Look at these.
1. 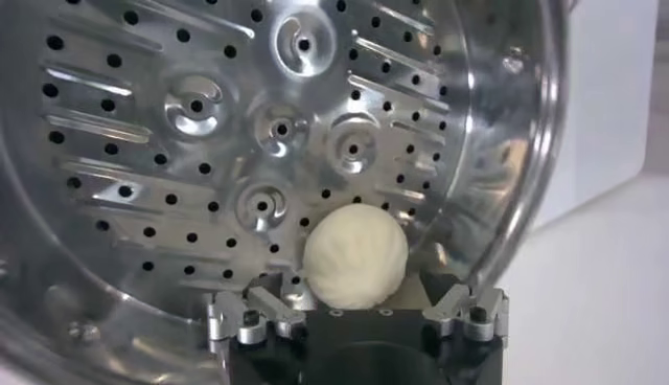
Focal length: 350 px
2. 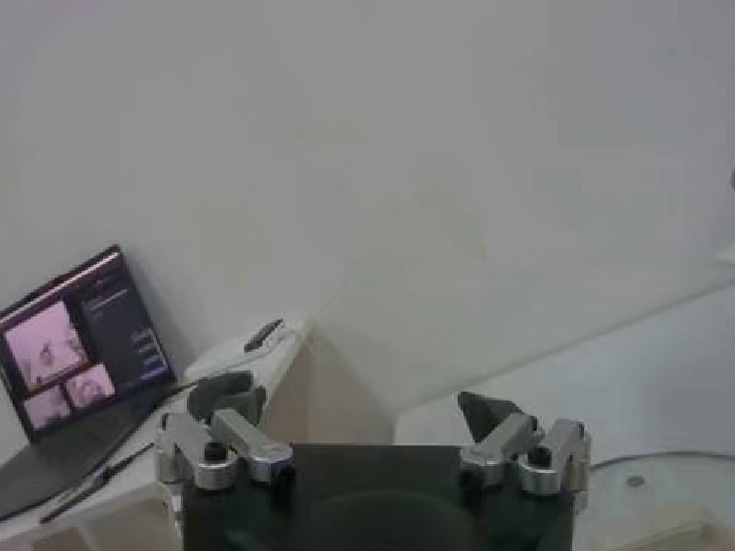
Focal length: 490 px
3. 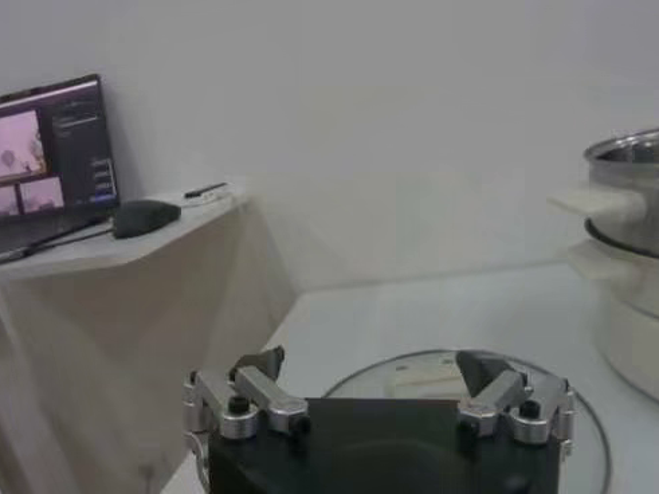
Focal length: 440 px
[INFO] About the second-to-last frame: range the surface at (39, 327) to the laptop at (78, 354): 8.9 cm
